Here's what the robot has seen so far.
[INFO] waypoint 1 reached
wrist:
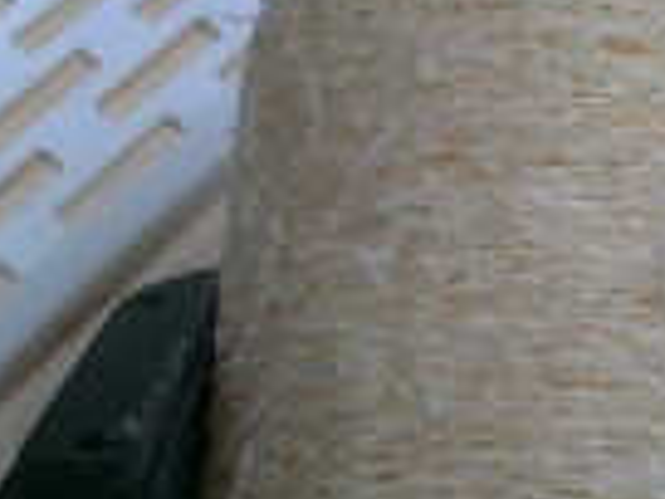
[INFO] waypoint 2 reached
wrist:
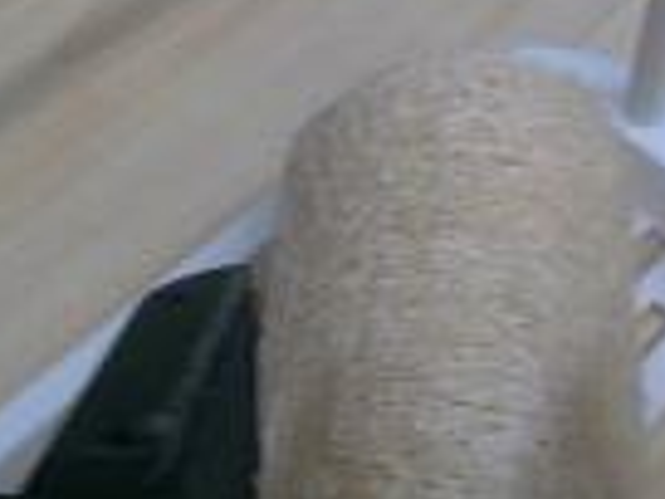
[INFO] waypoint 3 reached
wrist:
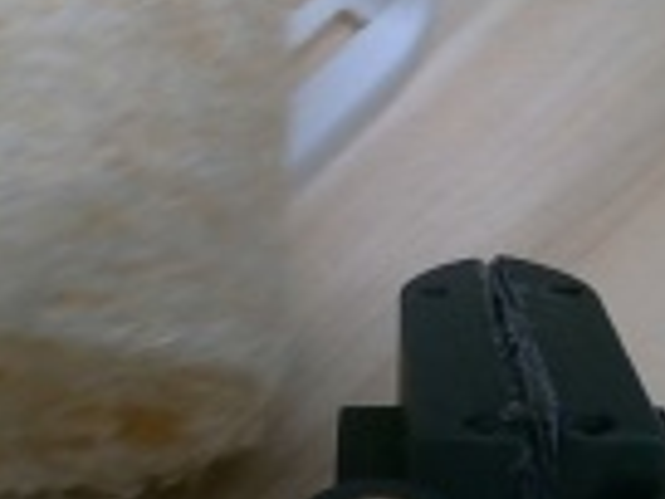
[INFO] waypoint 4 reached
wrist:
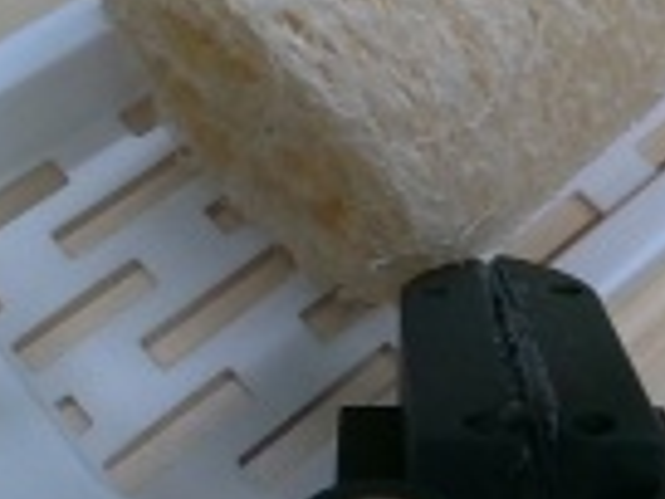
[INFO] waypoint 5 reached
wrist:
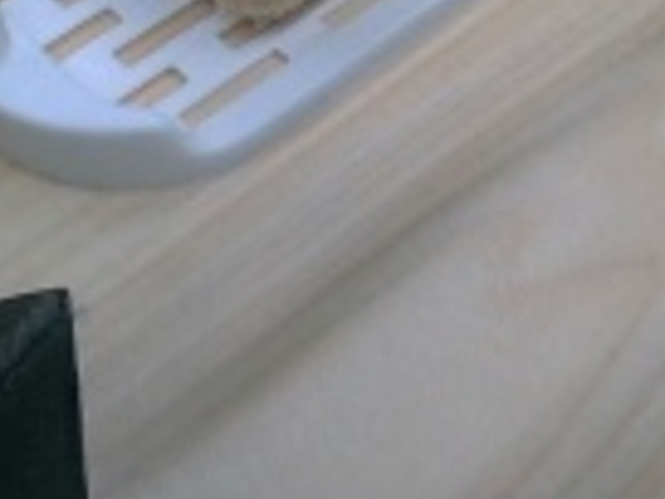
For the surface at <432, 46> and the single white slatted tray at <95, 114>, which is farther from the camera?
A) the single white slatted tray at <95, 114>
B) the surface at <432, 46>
B
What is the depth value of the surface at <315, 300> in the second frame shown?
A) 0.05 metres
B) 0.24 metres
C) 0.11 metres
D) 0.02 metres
C
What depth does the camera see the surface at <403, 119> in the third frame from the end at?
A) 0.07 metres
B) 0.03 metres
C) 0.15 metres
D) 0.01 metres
C
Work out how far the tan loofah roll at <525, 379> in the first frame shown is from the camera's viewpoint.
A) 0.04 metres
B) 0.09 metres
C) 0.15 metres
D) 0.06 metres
D
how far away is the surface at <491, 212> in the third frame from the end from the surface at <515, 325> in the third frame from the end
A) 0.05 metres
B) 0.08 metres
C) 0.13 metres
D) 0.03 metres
A
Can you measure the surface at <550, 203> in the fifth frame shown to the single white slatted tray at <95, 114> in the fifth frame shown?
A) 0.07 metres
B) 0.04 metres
A
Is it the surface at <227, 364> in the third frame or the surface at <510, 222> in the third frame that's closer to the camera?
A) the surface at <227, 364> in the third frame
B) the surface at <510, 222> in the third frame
A
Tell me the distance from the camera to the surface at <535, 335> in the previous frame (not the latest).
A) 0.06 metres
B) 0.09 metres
B
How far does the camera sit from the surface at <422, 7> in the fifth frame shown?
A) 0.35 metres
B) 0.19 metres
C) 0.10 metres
B
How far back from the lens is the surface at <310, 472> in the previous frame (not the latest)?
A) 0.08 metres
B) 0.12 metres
B
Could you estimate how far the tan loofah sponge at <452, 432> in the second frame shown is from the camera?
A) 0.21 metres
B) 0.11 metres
B
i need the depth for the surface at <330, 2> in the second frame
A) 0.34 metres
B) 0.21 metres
B
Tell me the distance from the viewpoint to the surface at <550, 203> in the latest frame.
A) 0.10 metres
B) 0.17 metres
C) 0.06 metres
B
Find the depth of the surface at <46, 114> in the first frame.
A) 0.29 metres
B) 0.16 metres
B
